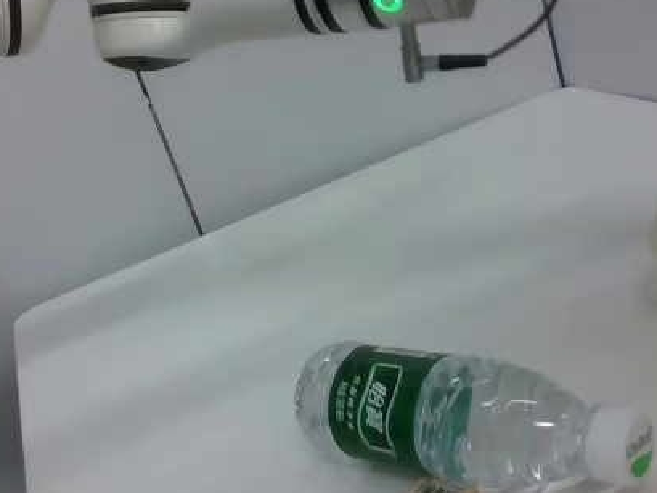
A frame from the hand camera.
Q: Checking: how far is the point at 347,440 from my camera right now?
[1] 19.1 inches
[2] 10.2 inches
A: [1] 19.1 inches
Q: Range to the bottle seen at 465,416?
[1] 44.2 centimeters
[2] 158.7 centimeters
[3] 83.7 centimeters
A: [1] 44.2 centimeters
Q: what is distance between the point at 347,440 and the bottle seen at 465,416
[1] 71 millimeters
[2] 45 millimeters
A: [1] 71 millimeters
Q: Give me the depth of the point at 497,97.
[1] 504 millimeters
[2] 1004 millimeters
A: [2] 1004 millimeters
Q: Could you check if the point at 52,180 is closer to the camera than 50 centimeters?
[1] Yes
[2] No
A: [2] No
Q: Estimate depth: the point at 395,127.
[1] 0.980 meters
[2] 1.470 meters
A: [1] 0.980 meters
